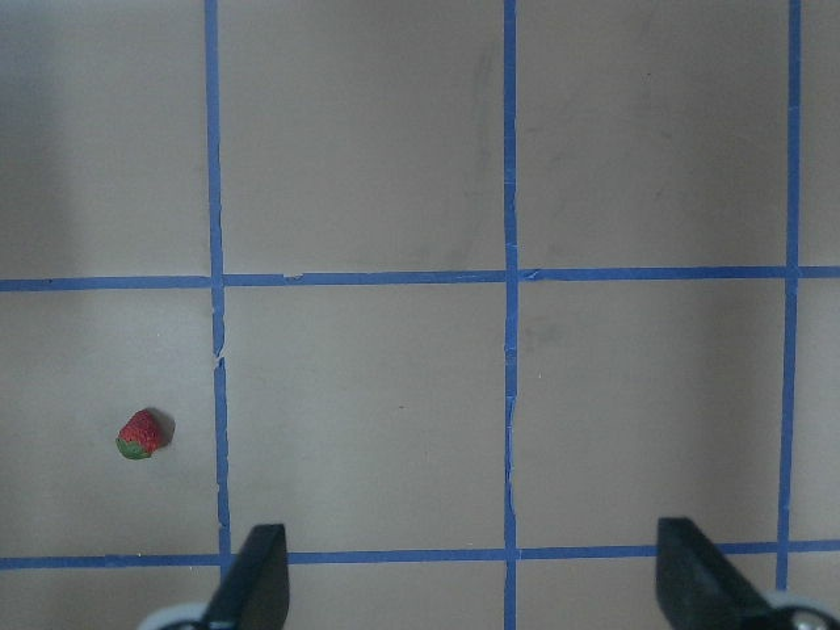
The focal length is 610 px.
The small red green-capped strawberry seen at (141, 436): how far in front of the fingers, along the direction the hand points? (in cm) 31.9
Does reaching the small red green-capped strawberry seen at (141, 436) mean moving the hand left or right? left
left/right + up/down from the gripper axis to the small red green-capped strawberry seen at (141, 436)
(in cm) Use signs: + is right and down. [-24.0, 7.2]
